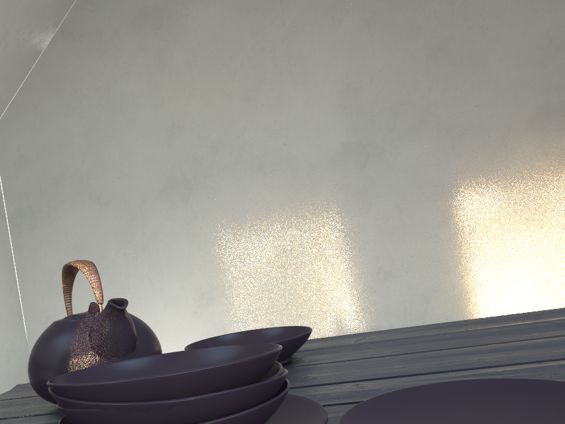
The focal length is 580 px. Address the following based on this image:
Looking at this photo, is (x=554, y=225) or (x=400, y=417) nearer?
(x=400, y=417)

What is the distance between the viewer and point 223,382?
1.52 ft

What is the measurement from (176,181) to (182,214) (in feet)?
0.82

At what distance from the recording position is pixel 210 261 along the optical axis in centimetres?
424

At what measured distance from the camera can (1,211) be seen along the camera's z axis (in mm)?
4408

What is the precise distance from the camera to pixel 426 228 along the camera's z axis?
4081mm

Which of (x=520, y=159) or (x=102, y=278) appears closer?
(x=520, y=159)

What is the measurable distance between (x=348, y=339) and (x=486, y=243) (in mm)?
3138

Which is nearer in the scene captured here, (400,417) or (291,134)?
(400,417)

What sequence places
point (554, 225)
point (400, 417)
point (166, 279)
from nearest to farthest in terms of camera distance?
1. point (400, 417)
2. point (554, 225)
3. point (166, 279)

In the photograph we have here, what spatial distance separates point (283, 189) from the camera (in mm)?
4212

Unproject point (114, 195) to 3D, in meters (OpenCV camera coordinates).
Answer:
(-1.29, -0.13, 4.36)

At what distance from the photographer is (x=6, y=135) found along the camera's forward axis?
450cm

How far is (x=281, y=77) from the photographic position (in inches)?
168

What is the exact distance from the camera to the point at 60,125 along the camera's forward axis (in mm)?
4447

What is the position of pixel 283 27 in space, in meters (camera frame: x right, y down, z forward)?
(0.01, -1.31, 4.28)

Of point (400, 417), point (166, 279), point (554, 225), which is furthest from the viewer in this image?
point (166, 279)

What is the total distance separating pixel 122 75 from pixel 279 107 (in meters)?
1.23

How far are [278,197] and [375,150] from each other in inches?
29.5

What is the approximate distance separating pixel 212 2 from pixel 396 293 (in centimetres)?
248

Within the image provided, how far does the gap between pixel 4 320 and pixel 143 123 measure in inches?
72.8

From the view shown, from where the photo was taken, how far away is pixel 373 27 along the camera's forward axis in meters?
4.21

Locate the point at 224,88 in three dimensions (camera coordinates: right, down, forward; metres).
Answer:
(-0.42, -0.90, 4.31)
